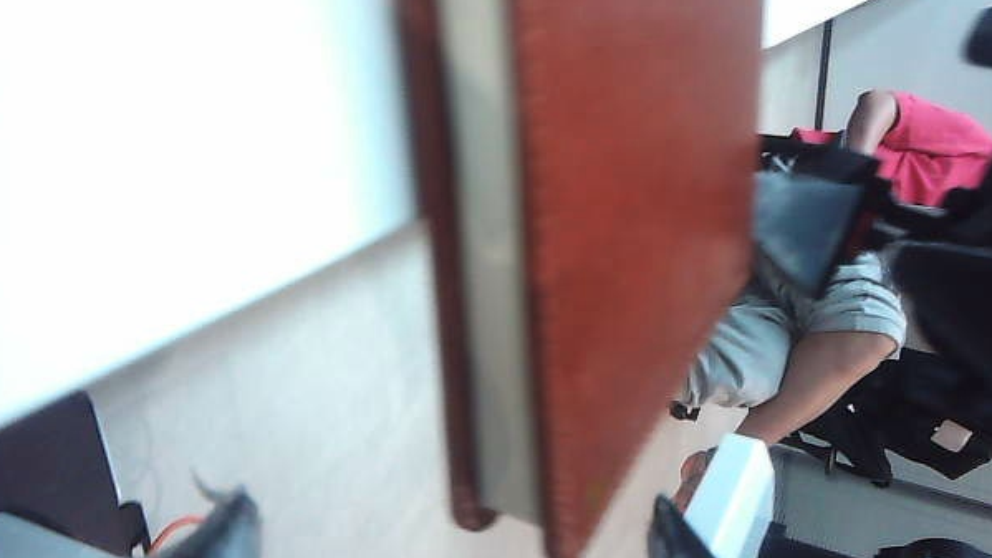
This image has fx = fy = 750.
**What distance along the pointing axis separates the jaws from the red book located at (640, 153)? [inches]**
2.2

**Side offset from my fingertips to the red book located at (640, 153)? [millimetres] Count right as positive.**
+30

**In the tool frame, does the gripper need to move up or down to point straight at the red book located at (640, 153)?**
up

